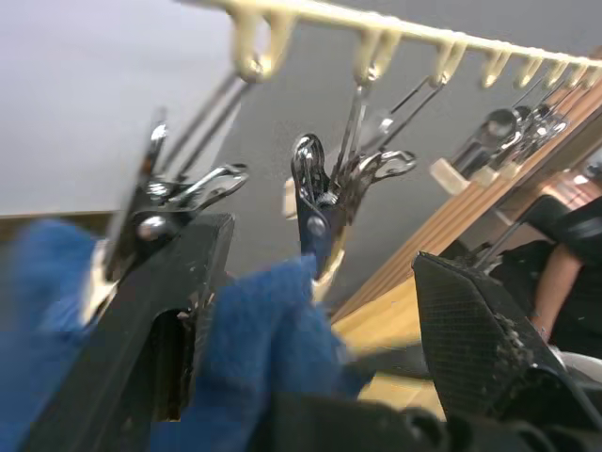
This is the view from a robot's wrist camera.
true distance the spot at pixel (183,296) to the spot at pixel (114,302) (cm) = 1.2
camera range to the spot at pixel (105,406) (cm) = 5.0
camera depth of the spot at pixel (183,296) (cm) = 6.6
